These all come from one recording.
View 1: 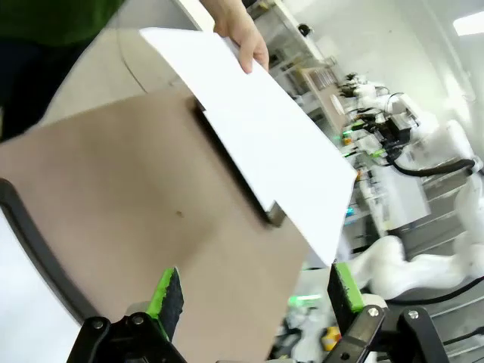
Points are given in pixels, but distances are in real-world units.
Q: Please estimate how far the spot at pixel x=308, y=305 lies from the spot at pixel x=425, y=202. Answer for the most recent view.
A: Approximately 2107 millimeters.
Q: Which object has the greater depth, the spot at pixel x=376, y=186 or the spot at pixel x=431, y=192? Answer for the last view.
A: The spot at pixel x=431, y=192.
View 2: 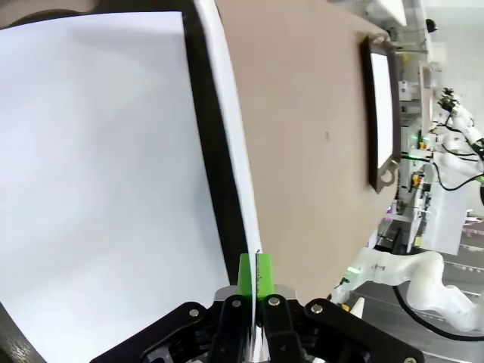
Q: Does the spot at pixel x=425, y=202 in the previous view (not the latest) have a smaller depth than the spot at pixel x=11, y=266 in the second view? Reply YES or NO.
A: NO.
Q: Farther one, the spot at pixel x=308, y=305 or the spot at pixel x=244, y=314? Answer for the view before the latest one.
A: The spot at pixel x=308, y=305.
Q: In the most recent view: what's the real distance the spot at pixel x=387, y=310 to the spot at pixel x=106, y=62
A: Approximately 4135 millimeters.
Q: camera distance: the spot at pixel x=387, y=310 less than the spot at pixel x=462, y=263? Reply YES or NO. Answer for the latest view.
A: YES.
